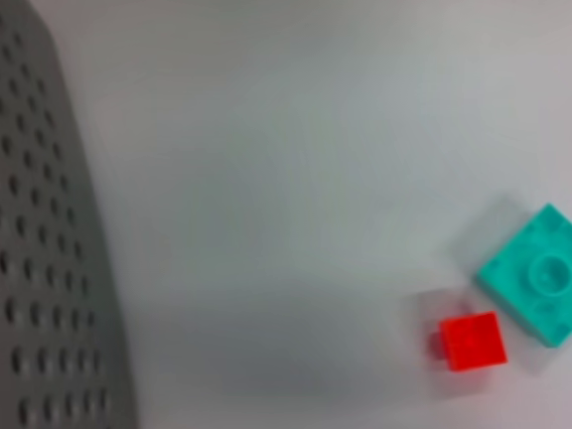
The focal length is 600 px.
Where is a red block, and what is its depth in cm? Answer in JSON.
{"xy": [472, 338], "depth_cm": 18.1}
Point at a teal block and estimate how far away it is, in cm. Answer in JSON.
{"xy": [546, 278], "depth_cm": 18.5}
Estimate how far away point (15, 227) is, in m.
0.135
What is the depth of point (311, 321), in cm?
19.5
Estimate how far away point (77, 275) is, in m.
0.162
